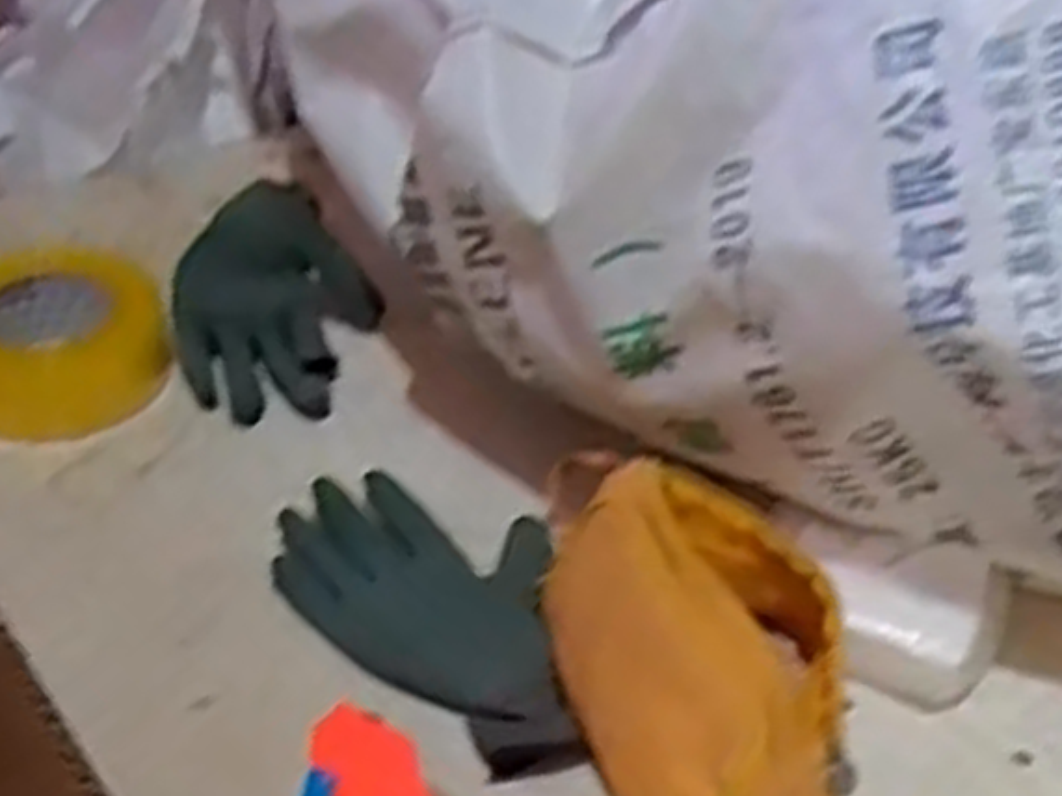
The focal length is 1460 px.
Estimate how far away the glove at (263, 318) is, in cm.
91.5
